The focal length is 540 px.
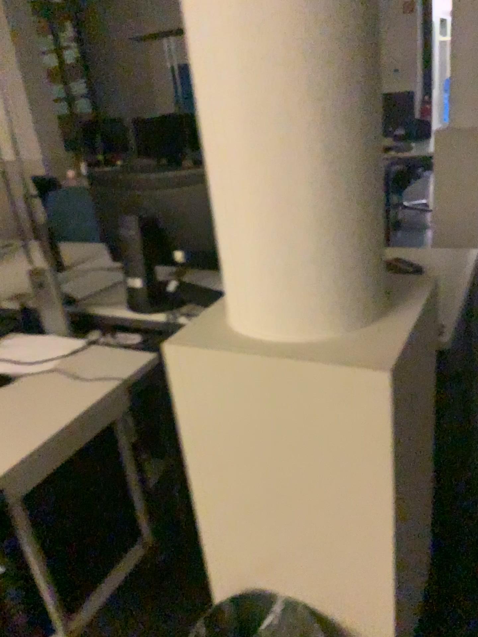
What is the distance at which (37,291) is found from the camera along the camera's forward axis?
7.47ft

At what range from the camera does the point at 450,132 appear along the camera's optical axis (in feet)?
12.0

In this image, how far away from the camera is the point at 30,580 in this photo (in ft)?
4.30

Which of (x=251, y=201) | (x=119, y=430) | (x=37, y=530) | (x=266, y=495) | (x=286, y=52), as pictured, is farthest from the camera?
(x=119, y=430)

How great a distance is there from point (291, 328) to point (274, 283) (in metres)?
0.10

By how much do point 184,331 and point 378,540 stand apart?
579 millimetres

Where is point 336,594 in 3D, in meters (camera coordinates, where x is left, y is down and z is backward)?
(-0.22, 0.63, -1.19)

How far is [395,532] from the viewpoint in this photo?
3.57 feet

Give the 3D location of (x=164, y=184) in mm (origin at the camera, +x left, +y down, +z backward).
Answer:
(243, -421, -1773)

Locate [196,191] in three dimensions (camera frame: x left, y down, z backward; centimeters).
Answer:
(13, -38, -172)

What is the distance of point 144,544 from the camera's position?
164cm

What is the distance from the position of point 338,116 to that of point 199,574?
57.4 inches

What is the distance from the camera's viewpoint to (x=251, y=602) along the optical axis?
50.9 inches

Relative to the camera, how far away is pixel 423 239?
393 cm

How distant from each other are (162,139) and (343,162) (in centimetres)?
428

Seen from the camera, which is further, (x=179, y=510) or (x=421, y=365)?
(x=179, y=510)

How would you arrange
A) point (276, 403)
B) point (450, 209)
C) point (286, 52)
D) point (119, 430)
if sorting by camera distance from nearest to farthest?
point (286, 52), point (276, 403), point (119, 430), point (450, 209)

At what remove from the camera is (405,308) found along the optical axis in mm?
1112

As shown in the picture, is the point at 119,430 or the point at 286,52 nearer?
the point at 286,52

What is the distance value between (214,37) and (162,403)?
1447 millimetres

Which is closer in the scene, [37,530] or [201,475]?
[201,475]

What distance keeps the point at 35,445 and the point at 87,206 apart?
187 cm

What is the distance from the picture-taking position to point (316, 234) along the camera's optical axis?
0.96 meters
